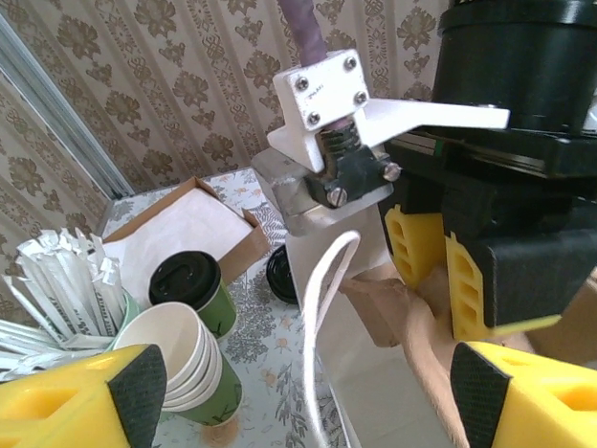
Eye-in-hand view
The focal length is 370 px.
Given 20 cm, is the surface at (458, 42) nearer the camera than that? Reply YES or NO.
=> YES
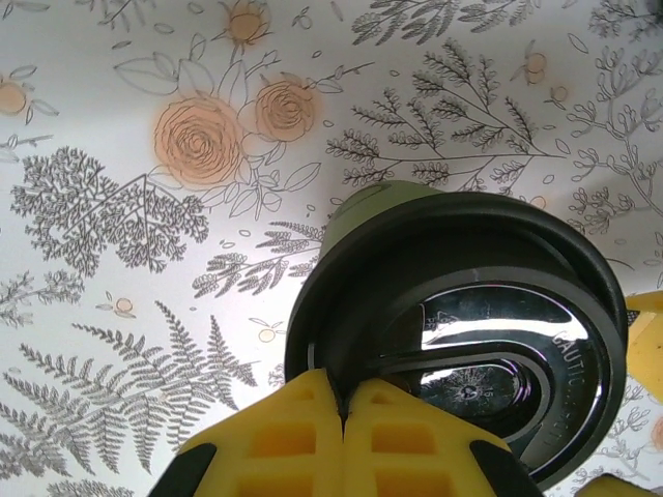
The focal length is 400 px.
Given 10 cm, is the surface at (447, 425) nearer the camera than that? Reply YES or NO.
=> YES
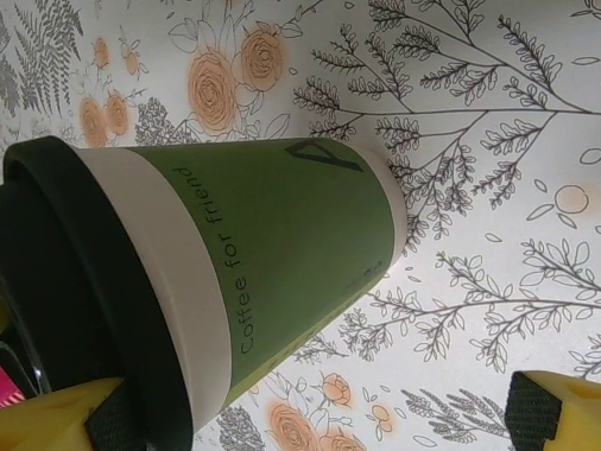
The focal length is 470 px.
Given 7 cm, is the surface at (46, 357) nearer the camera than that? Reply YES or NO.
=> NO
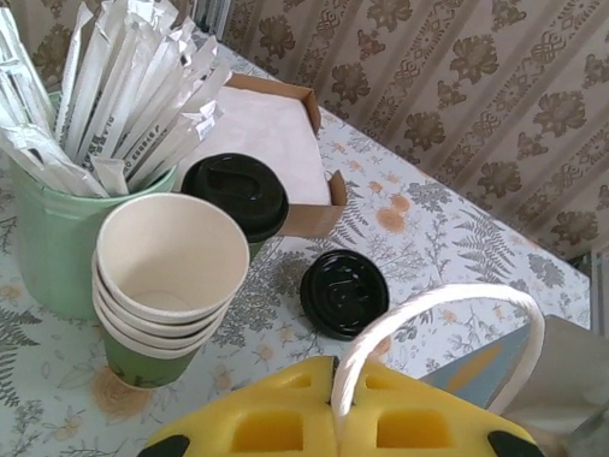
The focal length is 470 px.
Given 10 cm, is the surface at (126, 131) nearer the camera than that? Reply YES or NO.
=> NO
